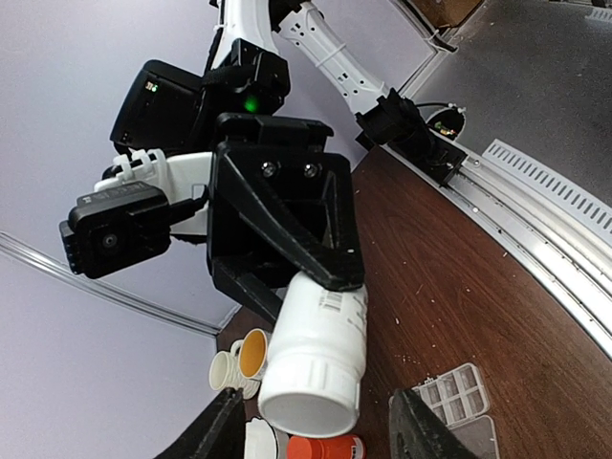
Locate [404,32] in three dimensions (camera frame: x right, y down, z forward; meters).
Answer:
(0.204, -0.473, 0.612)

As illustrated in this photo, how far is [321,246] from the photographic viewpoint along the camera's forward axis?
11.5 cm

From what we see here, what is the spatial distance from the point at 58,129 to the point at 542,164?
0.908 meters

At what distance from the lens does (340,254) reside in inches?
4.49

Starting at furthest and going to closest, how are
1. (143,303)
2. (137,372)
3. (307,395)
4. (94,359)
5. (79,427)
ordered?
(143,303) > (137,372) > (94,359) > (79,427) > (307,395)

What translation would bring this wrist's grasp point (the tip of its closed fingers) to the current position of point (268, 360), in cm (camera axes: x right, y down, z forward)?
(-1.5, -1.6, 0.1)

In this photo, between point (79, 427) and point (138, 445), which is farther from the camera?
point (138, 445)

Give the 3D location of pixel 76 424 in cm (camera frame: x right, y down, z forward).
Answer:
(-49.1, 38.0, 45.9)

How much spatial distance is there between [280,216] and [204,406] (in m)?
0.792

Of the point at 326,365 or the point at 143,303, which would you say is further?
the point at 143,303

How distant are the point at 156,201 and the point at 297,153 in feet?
0.228

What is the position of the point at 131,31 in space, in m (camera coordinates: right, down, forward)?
(-0.363, -0.413, 0.475)

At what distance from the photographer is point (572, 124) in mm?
336

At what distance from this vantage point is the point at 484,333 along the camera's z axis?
13.65 inches

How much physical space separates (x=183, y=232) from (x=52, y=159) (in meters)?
0.677

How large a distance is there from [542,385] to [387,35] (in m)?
0.711

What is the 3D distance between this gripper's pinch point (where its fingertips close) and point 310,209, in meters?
0.089

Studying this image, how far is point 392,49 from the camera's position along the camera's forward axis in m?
0.633

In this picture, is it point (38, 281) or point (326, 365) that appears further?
point (38, 281)

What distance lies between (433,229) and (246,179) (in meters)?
0.410

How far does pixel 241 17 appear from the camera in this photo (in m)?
0.277

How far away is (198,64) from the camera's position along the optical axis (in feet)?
1.822

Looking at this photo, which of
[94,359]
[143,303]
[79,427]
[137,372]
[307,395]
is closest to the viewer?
[307,395]

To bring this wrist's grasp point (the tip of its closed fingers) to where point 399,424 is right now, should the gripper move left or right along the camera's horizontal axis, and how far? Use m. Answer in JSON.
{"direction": "right", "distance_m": 0.024}

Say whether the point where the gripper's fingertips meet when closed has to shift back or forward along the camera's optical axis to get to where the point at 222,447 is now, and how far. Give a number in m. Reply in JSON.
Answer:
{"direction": "back", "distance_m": 0.018}

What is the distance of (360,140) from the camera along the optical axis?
74.2 centimetres

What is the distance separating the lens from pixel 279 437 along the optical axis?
0.486m
